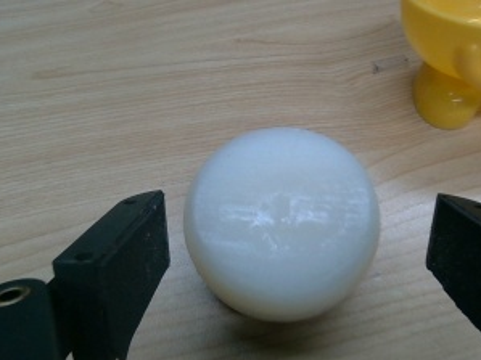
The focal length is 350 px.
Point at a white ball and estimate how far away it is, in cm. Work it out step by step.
Position in the image: (282, 214)
Edges: (184, 224), (378, 224)
Apparent size = 378 − 184 = 194 px
Real size ≈ 6.2 cm
Depth = focal length × real size ÷ apparent size = 350 × 6.2 ÷ 194 = 11.2 cm
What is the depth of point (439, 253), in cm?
9.0
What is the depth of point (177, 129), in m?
0.174
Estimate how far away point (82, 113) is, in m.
0.181
